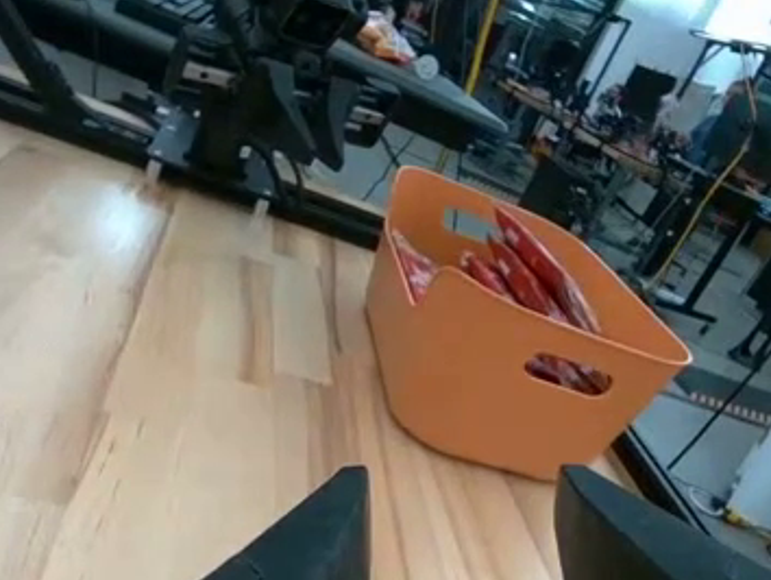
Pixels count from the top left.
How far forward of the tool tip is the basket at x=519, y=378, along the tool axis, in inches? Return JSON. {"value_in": 11.8}
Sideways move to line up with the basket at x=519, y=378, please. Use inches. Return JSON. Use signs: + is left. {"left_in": -2.3}
